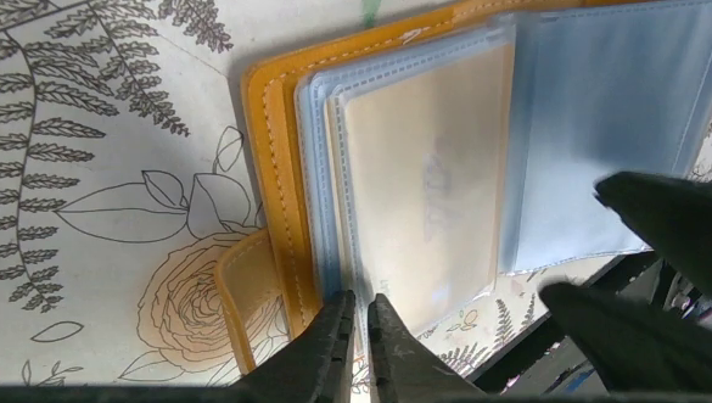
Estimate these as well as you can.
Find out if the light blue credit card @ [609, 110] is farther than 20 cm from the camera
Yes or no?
No
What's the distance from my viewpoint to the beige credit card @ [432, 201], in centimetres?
14.9 cm
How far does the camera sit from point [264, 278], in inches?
5.3 in
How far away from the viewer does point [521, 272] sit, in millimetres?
190 mm
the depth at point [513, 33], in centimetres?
14.2 cm
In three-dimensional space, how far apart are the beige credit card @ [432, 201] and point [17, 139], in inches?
3.9 in
